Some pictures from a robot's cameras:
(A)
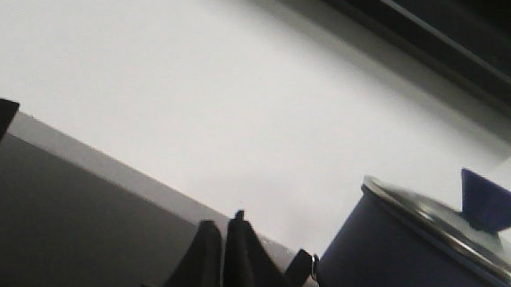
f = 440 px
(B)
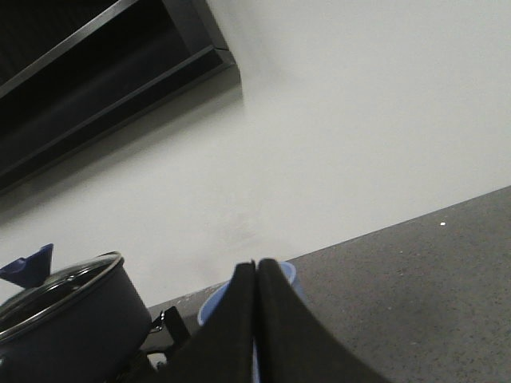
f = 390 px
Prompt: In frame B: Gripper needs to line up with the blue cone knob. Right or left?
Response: left

